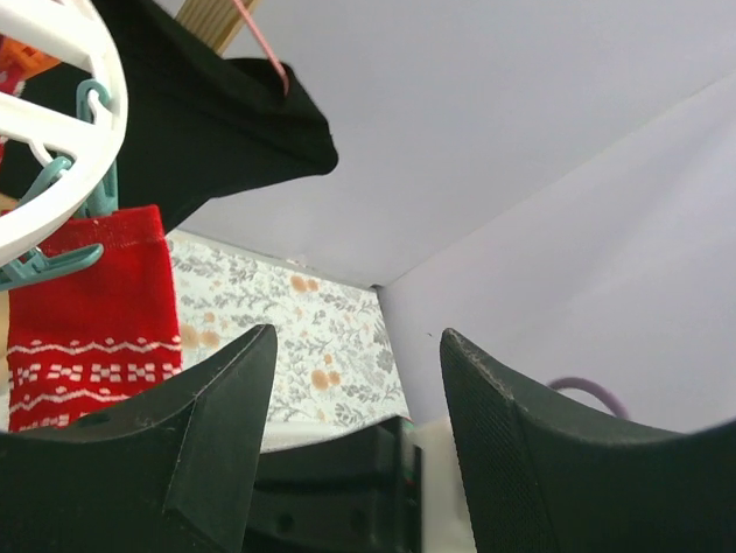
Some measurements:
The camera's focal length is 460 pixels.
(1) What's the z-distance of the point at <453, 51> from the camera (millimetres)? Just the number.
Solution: 630
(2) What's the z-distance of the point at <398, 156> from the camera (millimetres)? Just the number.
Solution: 779
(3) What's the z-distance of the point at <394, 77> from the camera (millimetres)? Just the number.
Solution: 642
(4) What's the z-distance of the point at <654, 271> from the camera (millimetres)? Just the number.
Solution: 779
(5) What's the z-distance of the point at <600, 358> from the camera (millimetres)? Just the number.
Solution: 800
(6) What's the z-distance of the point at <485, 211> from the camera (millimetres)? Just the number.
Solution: 978
